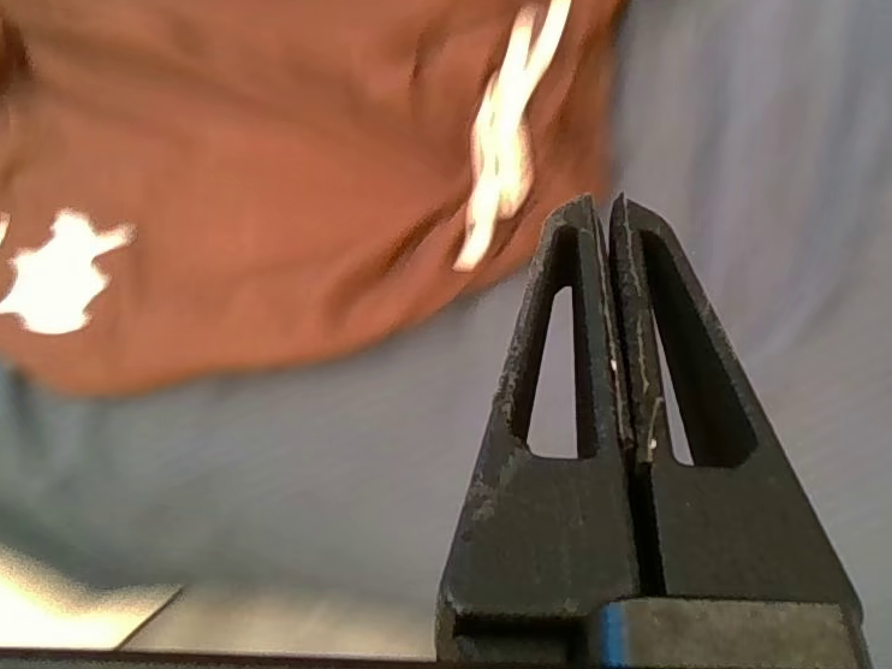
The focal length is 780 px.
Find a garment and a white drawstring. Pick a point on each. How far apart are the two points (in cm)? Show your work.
Garment: at (177, 140), depth ≈ 48.3 cm
White drawstring: at (498, 140), depth ≈ 40.3 cm
Gap in the image plane ≈ 20.5 cm
Depth gap = 48.3 - 40.3 = 8.0 cm
Distance = √(gap in the image plane² + depth gap²) = √(20.5² + 8.0²) = 22.0 cm
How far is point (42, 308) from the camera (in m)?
0.447
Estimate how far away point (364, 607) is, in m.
0.392
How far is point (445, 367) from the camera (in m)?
0.410
